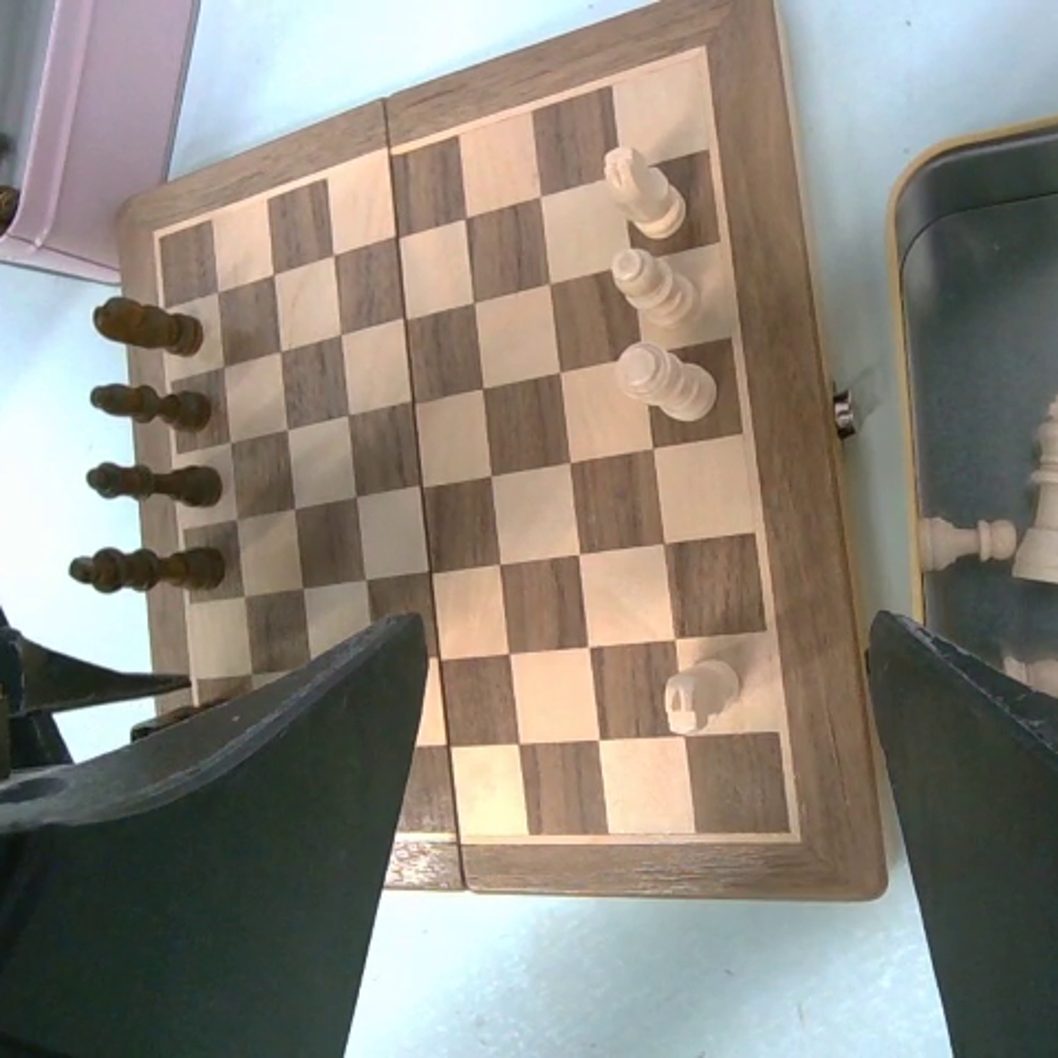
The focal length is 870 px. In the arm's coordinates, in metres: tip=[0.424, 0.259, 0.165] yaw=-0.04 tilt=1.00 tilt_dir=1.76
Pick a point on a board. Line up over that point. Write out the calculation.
Board: pixel (428, 446)
Going straight down, the gripper lands at: (778, 614)
Gap right in the image ~ -0.122 m
Gap up in the image ~ 0.059 m
Image right, in the arm's axes = (cos(yaw), sin(yaw)) = (cos(-0.04), sin(-0.04)) = (0.999, -0.040)
Image up, in the arm's axes = (-sin(yaw), cos(yaw)) = (0.040, 0.999)
Move = gap right * image right + gap up * image up = -0.122 * (0.999, -0.040) + 0.059 * (0.040, 0.999) = (-0.120, 0.064) m
Target = tip + move = (0.424, 0.259) + (-0.120, 0.064) = (0.304, 0.323) m
Distance to move = sqrt((-0.120)**2 + 0.064**2) = 0.136 m
Lined up before the move (within 0.02 m)? 0.136 >= 0.02, so no
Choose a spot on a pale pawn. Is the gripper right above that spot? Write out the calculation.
Pale pawn: pixel (638, 186)
Going straight down, the gripper lands at: (778, 614)
Gap right in the image ~ -0.029 m
Gap up in the image ~ 0.121 m
Image right, in the arm's axes = (cos(yaw), sin(yaw)) = (cos(-0.04), sin(-0.04)) = (0.999, -0.040)
Image up, in the arm's axes = (-sin(yaw), cos(yaw)) = (0.040, 0.999)
Move = gap right * image right + gap up * image up = -0.029 * (0.999, -0.040) + 0.121 * (0.040, 0.999) = (-0.024, 0.122) m
Target = tip + move = (0.424, 0.259) + (-0.024, 0.122) = (0.400, 0.381) m
Distance to move = sqrt((-0.024)**2 + 0.122**2) = 0.124 m
Lined up (within 0.02 m)? 0.124 >= 0.02, so no
